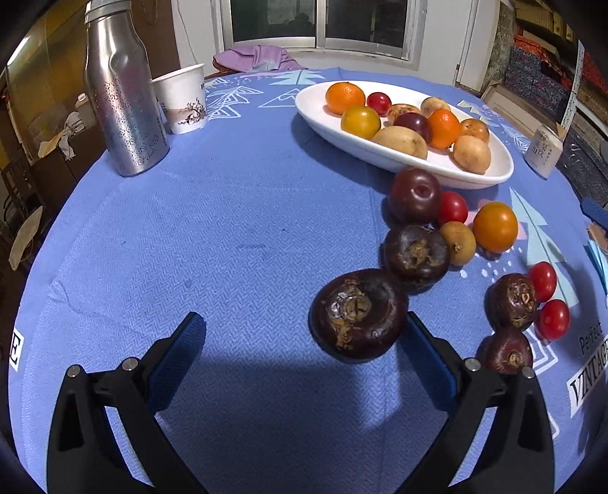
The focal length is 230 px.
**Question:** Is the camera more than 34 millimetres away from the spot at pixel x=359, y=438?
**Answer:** Yep

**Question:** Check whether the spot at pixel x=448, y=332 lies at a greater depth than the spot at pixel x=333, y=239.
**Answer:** Nope

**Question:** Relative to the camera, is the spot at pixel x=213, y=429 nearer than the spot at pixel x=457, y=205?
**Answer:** Yep

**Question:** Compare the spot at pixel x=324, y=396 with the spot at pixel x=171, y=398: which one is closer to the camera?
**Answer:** The spot at pixel x=171, y=398

